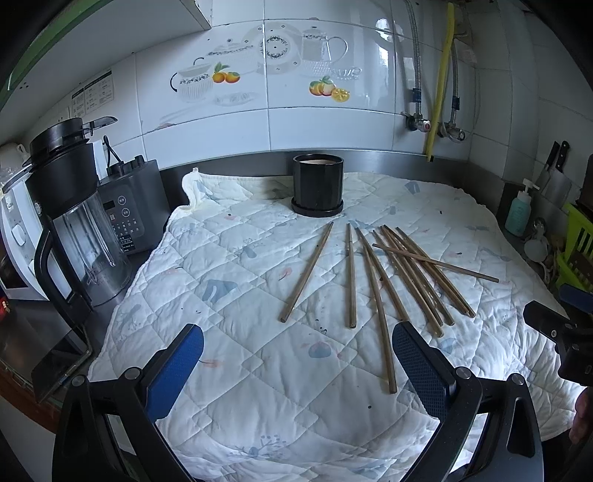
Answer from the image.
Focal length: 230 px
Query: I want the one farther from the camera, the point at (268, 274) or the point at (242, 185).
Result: The point at (242, 185).
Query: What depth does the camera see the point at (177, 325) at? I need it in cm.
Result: About 24.0 cm.
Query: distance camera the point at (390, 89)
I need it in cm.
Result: About 43.3 cm.
